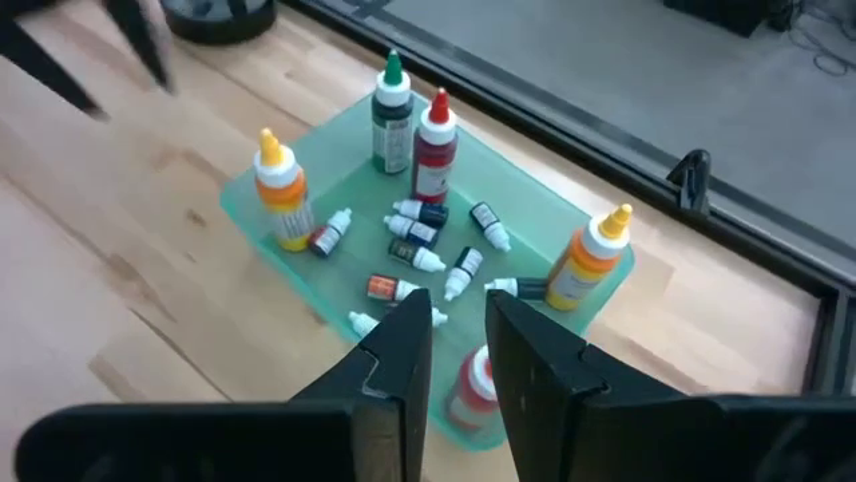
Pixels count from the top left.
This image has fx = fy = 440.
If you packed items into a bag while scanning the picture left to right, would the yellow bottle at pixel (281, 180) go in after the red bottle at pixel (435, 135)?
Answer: No
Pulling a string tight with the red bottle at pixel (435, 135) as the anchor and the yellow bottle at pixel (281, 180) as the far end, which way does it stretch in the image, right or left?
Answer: Left
